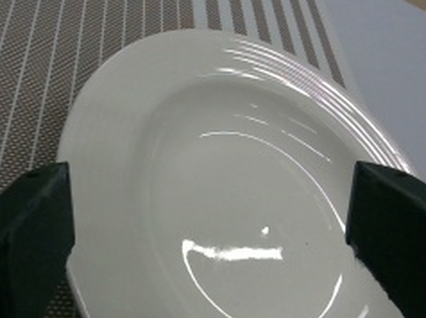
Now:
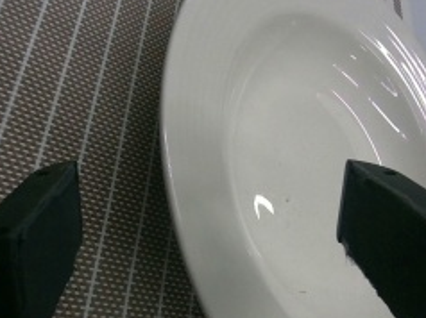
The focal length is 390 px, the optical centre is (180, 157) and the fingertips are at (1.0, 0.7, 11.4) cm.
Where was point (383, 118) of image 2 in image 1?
[311, 150]
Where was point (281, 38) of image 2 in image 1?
[191, 102]
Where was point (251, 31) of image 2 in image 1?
[153, 103]
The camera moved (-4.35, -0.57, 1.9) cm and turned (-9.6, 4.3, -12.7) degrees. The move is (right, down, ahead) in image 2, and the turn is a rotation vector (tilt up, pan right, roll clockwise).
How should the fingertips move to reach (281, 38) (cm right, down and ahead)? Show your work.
In image 1: (191, 102)
Lens distortion: small
Corrected for the turn = (191, 102) rotated by (9.6, -4.3, 12.7) degrees = (181, 34)
Disparity in x = 181 - 281 = -100 px
Pixels from centre = 181 - 180 = 1 px
Depth = (focal length * move right - pixels from centre * move ahead) / disparity = (390 * (-4.35) - 1 * 1.9) / (-100) = (-1696.5 - 1.9) / (-100) = -1698.4 / (-100) = 17.0 cm
Right of the camera = (x - centre x) * depth / focal length = (281 - 180) * 17.0 / 390 = 4.4 cm
Down from the camera = (y - centre y) * depth / focal length = (38 - 157) * 17.0 / 390 = -5.2 cm
From the fingertips = (right, down, depth) - fingertips = (4.4, -5.2, 17.0) - (1.0, 0.7, 11.4) = (3.4, -5.9, 5.6) cm
Would the fingertips close on that exact spot? no
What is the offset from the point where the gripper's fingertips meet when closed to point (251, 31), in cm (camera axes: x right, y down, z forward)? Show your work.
In image 1: (153, 103)
Lens distortion: small
Corrected for the turn = (153, 103) rotated by (9.6, -4.3, 12.7) degrees = (143, 26)
Disparity in x = 143 - 251 = -108 px
Pixels from centre = 143 - 180 = -37 px
Depth = (focal length * move right - pixels from centre * move ahead) / disparity = (390 * (-4.35) - (-37) * 1.9) / (-108) = (-1696.5 - (-70.3)) / (-108) = -1626.2 / (-108) = 15.1 cm
Right of the camera = (x - centre x) * depth / focal length = (251 - 180) * 15.1 / 390 = 2.7 cm
Down from the camera = (y - centre y) * depth / focal length = (31 - 157) * 15.1 / 390 = -4.9 cm
From the fingertips = (right, down, depth) - fingertips = (2.7, -4.9, 15.1) - (1.0, 0.7, 11.4) = (1.7, -5.6, 3.7) cm
Would the fingertips close on that exact spot? no
